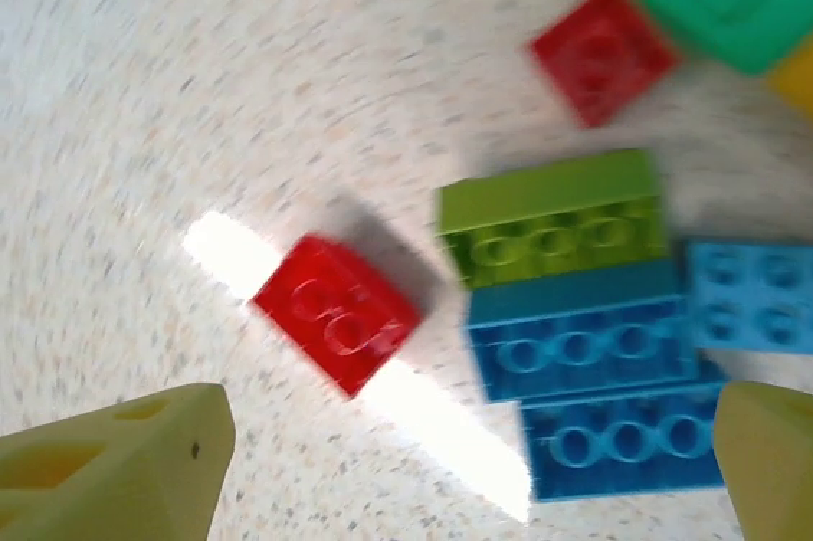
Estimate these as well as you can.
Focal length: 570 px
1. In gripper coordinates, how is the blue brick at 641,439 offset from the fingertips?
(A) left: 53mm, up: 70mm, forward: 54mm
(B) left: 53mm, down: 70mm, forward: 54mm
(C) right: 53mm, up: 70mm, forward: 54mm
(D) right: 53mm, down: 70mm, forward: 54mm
(D) right: 53mm, down: 70mm, forward: 54mm
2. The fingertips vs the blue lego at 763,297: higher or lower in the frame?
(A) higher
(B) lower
(B) lower
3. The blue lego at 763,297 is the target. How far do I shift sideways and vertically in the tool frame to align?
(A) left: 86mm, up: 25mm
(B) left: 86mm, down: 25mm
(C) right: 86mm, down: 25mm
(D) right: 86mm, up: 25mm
(C) right: 86mm, down: 25mm
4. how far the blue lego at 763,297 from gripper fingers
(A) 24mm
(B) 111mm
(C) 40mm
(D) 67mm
(B) 111mm
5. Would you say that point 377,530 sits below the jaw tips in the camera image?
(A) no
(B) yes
(B) yes
